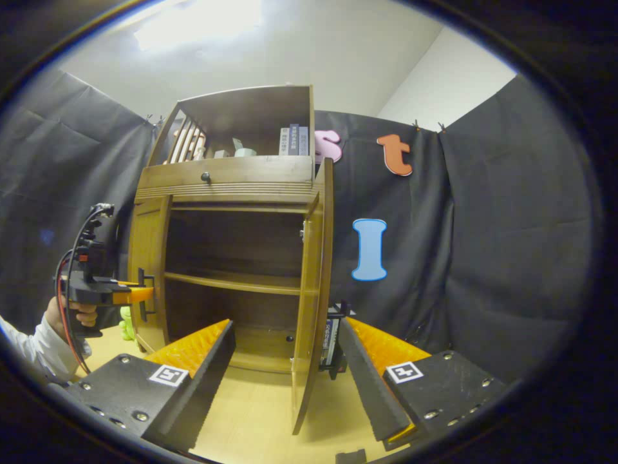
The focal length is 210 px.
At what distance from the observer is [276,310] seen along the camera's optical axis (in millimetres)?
828

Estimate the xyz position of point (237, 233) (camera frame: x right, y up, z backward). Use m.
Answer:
(-0.304, -0.007, -0.846)

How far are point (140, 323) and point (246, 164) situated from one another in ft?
2.02

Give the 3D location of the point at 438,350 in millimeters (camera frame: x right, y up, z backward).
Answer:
(681, -659, -718)

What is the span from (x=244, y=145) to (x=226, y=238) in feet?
1.84

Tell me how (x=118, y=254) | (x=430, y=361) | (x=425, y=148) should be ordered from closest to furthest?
1. (x=430, y=361)
2. (x=118, y=254)
3. (x=425, y=148)

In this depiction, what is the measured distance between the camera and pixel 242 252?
33.14 inches

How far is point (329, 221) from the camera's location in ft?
0.67

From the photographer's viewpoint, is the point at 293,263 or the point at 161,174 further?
the point at 293,263

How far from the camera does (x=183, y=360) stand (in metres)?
0.07

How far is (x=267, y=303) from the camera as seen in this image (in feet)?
2.73

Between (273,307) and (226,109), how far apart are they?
3.459 feet

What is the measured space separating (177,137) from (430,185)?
1.27 m

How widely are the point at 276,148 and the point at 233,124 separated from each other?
0.28 m

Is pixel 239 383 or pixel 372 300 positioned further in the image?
pixel 372 300

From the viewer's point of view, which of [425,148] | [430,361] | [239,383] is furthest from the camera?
[425,148]

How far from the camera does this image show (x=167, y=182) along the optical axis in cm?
49.2

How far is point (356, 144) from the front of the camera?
100.2 cm

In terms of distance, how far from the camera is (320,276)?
0.659 ft

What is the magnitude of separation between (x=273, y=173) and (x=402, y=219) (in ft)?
2.25

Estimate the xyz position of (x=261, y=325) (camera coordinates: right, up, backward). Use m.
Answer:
(-0.202, -0.475, -0.814)

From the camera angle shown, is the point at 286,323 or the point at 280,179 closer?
the point at 280,179

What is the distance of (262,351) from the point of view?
0.61 meters
